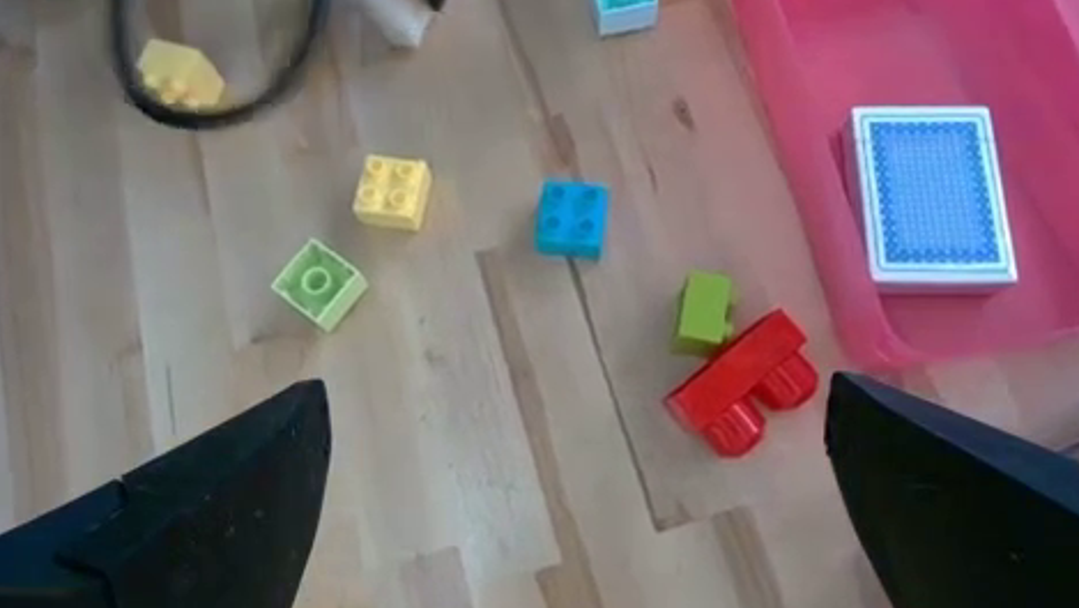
- the blue four-stud block at 571,201 width estimate: 3cm
- width of the small olive-green block at 316,284 in scene: 4cm
- the small olive-green block at 316,284 range from camera: 37cm
- the small olive-green block at 316,284 to the blue four-stud block at 571,201 dist: 13cm
